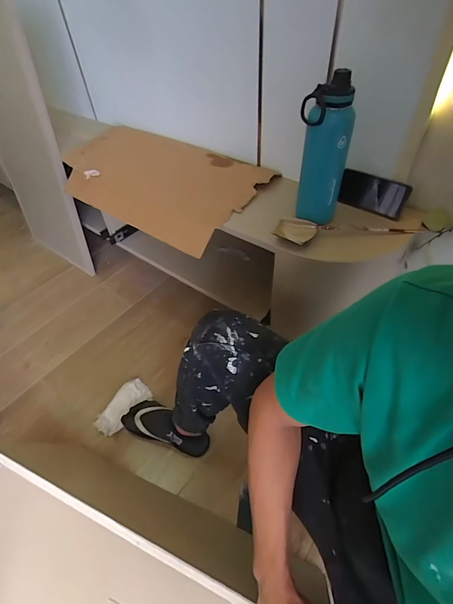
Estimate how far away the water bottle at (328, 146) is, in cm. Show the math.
Opposite edges: (335, 69), (326, 224)
Real size: about 33.3 cm
Size in pixels = sqrt((335 - 326)^2 + (224 - 69)^2) = 155 px
Focal length: about 330 px
Distance = focal length * real size / size in pixels = 330 * 33.3 / 155 = 70.9 cm
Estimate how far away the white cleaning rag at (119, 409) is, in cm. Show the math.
Opposite edges: (97, 430), (146, 384)
Real size: about 20.1 cm
Size in pixels = sqrt((146 - 97)^2 + (430 - 384)^2) = 67 px
Distance = focal length * real size / size in pixels = 330 * 20.1 / 67 = 99.0 cm
